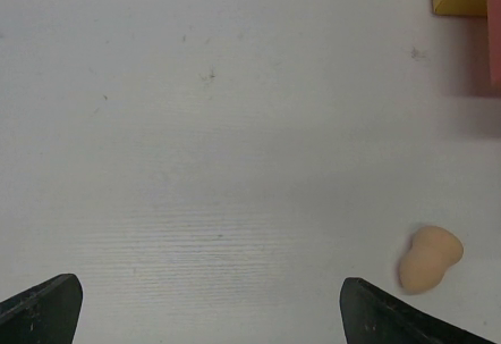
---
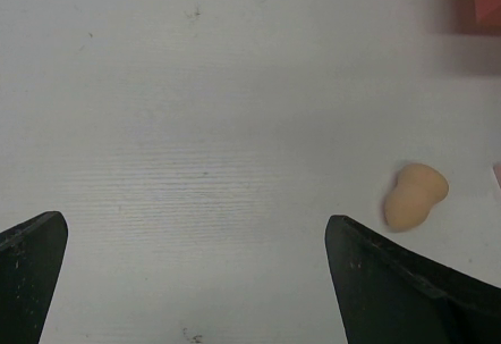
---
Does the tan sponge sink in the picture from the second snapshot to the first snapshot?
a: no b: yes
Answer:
b
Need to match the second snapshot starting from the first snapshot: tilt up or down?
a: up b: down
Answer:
b
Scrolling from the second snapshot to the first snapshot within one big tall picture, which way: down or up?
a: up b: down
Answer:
a
